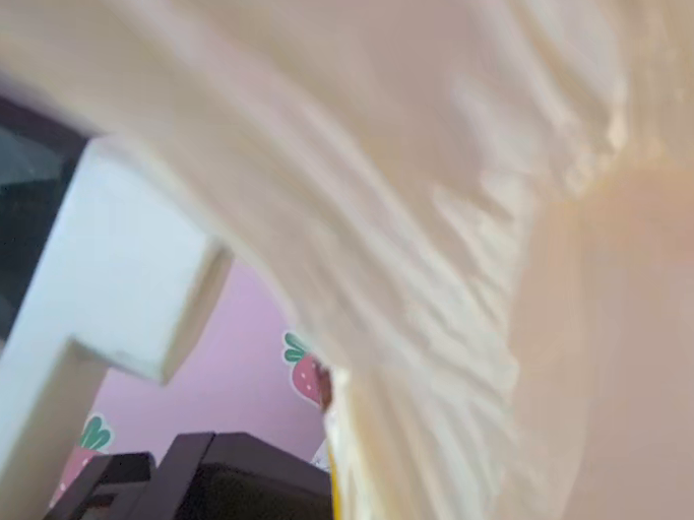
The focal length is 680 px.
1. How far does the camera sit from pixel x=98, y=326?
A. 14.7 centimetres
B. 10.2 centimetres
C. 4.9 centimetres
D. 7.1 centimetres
B. 10.2 centimetres
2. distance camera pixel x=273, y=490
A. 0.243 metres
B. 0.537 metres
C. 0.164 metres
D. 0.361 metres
C. 0.164 metres
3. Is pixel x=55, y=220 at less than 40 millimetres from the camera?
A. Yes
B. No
B. No
